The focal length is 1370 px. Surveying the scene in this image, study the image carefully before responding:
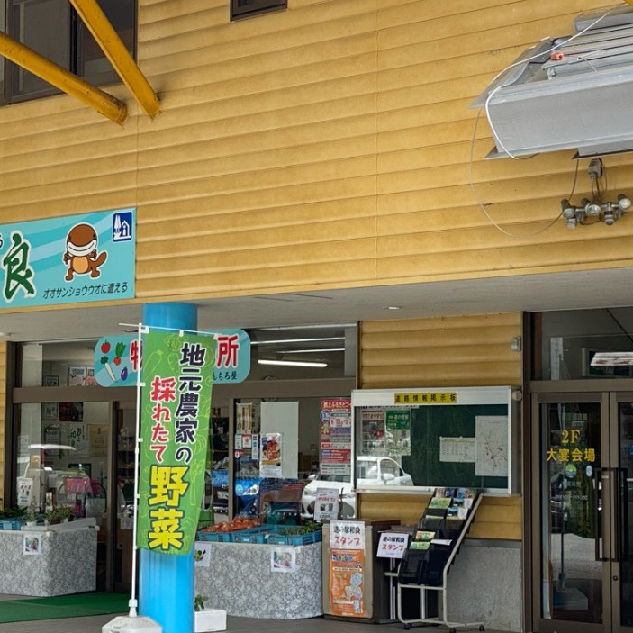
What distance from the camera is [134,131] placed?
11655mm

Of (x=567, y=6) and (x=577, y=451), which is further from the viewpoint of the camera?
(x=577, y=451)

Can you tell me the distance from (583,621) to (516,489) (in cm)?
123

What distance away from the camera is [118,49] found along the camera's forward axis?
10792 mm

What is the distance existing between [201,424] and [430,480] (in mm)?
2460

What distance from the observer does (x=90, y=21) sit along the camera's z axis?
34.7 ft

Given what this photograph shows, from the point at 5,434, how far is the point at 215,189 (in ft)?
20.8

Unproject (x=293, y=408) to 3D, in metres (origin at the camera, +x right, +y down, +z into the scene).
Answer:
(-0.23, 0.92, 13.75)

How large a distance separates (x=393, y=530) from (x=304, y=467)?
149 cm

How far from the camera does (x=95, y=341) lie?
15497 millimetres

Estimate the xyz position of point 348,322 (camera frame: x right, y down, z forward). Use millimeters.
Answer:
(314, 61, 13305)

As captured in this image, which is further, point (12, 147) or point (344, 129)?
point (12, 147)

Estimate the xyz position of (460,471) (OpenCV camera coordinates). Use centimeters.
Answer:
(129, 139, 1237)

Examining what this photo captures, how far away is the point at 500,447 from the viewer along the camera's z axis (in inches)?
477

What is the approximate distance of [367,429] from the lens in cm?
1302

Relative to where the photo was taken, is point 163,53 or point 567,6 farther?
point 163,53

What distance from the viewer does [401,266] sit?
9.87 metres

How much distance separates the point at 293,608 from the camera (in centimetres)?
1276

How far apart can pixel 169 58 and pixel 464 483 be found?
454 cm

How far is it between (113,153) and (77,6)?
1650 millimetres

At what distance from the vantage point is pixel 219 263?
11017 mm
